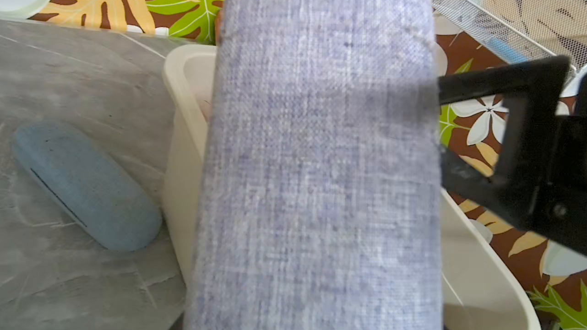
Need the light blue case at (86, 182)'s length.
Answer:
about 160 millimeters
